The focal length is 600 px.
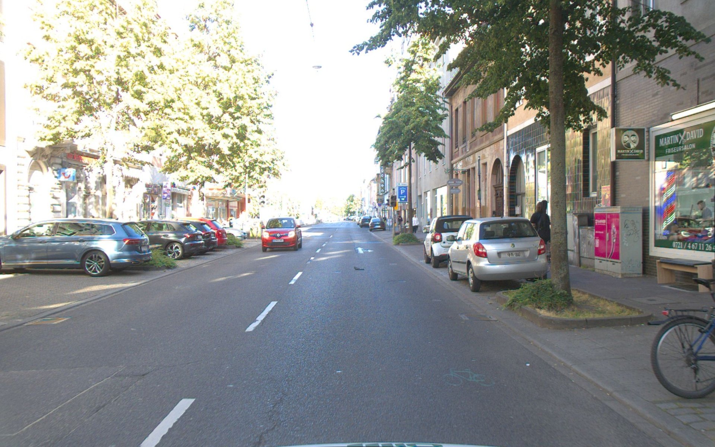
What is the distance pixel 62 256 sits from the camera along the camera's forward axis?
15.8 metres

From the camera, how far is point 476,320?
369 inches

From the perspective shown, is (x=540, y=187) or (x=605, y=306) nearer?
(x=605, y=306)

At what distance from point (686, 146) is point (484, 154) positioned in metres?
17.5

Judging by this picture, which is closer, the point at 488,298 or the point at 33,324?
the point at 33,324

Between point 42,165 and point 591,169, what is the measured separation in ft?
69.9

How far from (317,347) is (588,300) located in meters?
5.41

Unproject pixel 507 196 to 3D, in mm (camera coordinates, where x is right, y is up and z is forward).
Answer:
(6005, 922, 25005)

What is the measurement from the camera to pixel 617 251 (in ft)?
45.0

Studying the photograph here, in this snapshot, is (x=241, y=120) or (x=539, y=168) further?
(x=241, y=120)

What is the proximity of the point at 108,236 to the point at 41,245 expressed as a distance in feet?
5.21

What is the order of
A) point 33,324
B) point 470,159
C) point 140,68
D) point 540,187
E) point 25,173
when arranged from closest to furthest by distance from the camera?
point 33,324
point 140,68
point 540,187
point 25,173
point 470,159

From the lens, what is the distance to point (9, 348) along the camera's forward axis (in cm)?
739

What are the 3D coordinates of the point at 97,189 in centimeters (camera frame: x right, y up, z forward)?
(-1323, 146, 2985)

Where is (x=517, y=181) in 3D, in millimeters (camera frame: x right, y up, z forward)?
(6376, 1489, 24793)

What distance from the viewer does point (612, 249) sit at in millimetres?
13994

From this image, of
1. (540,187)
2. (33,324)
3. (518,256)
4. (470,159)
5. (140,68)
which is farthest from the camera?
(470,159)

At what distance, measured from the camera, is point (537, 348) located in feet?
24.0

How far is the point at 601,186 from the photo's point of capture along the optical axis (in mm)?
15963

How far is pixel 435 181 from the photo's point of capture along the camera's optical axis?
44793 millimetres

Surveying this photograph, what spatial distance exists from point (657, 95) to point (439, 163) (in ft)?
97.3

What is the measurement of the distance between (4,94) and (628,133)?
20.3m

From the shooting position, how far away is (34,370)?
6235 mm
